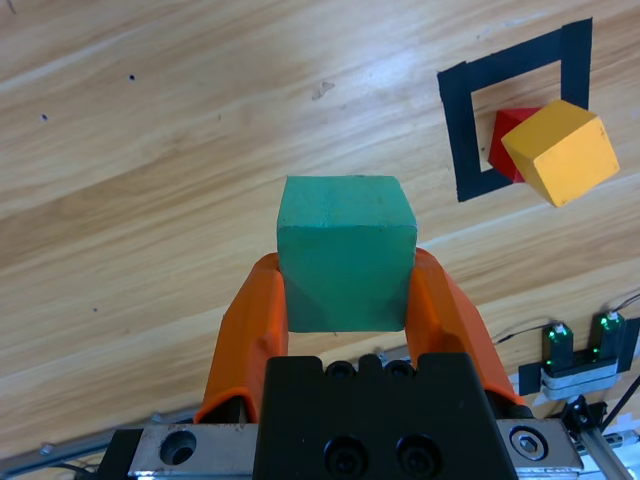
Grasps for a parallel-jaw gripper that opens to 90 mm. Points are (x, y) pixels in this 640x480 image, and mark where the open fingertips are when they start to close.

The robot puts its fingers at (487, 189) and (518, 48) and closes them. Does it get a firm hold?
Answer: No

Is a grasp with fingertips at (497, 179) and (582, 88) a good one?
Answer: Yes

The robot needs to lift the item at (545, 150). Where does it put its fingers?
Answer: [[491, 180], [605, 118]]

